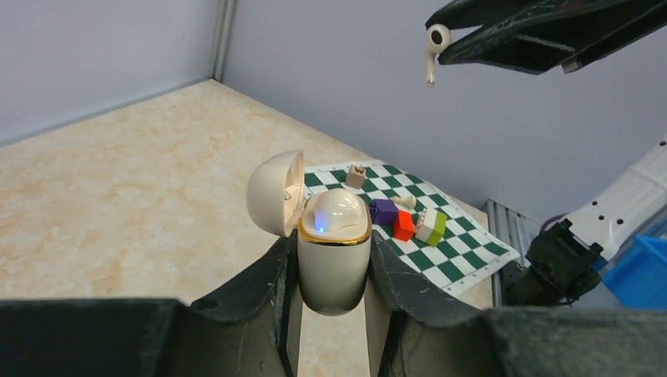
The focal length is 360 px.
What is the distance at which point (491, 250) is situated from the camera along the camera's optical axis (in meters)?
0.661

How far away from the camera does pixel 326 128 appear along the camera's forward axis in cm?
88.3

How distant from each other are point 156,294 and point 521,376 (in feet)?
1.372

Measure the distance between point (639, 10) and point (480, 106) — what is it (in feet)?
1.987

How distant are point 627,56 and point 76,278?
2.928 ft

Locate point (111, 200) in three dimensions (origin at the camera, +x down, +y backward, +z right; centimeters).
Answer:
(1.6, -45.9, -28.6)

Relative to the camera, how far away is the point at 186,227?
1.530 feet

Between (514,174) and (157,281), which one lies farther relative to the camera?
(514,174)

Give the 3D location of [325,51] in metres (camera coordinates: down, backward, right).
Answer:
(-0.305, -0.800, -0.019)

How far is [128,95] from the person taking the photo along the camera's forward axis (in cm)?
67.3

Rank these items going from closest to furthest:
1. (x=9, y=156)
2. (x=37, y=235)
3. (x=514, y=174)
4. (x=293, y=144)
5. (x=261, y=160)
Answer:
(x=37, y=235), (x=9, y=156), (x=261, y=160), (x=293, y=144), (x=514, y=174)

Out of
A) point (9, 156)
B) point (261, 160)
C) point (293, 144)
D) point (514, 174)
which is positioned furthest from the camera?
point (514, 174)

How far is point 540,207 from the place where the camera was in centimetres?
80.5

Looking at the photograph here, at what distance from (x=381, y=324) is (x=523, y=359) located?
54 mm

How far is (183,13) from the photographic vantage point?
0.717 m

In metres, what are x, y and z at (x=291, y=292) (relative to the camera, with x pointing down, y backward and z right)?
(0.028, -0.097, -0.011)

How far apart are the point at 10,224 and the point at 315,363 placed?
36.4 centimetres

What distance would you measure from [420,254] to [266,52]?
583 mm

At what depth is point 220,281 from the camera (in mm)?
420

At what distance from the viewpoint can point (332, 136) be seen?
886 mm

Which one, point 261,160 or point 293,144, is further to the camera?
point 293,144

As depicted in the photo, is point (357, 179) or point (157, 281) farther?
point (357, 179)

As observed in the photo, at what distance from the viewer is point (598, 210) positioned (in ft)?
1.512
